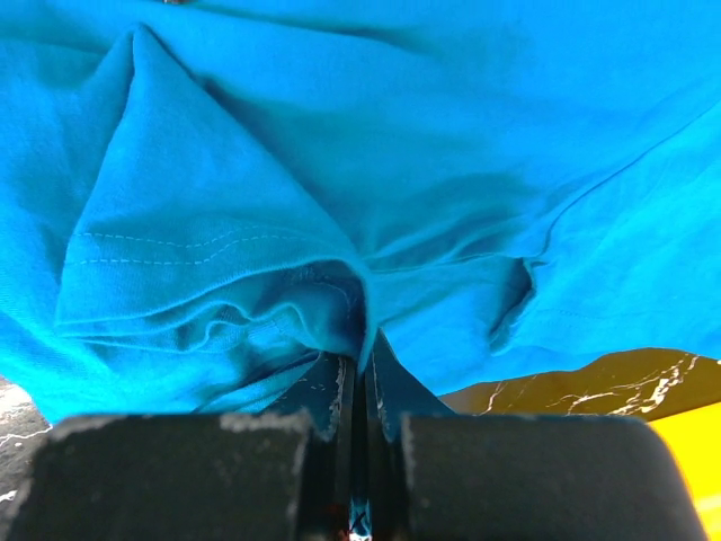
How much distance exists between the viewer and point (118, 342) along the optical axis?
13.1cm

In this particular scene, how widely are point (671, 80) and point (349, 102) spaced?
0.116m

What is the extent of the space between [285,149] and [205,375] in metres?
0.082

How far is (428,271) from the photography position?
179mm

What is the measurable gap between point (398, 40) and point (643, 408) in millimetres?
290

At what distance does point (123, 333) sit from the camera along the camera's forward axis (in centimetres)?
12.5

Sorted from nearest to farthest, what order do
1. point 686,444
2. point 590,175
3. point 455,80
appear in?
point 455,80, point 590,175, point 686,444

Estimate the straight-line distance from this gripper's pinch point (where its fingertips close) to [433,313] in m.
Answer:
0.058

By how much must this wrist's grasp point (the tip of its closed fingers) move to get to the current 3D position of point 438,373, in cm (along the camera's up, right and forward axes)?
(-2.9, 3.8, 6.9)

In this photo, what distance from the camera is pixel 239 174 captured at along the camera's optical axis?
5.07 inches

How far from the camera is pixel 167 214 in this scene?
0.125 metres

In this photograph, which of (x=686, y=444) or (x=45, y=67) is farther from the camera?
(x=686, y=444)

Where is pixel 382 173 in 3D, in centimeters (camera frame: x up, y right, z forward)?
(3.6, 0.6, 15.5)

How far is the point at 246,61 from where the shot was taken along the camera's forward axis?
0.414 feet

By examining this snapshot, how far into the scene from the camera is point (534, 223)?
0.542 ft

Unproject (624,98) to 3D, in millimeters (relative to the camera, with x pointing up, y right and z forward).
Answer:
(63, 92, 155)

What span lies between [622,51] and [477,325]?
4.76 inches

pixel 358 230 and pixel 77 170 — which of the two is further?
pixel 358 230

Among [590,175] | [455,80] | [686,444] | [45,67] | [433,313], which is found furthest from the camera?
[686,444]

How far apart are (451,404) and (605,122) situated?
160 millimetres

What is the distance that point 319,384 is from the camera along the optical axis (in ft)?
0.295

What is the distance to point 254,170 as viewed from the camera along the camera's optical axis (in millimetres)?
130

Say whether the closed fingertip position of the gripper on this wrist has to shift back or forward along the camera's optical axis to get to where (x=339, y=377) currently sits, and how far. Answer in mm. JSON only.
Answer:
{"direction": "back", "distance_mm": 54}

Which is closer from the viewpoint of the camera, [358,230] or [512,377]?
[358,230]

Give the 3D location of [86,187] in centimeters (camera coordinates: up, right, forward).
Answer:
(2.5, -8.1, 12.7)

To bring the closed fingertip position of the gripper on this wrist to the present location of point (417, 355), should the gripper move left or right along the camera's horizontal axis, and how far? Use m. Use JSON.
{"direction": "right", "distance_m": 0.027}

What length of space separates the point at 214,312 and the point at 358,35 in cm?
9.6
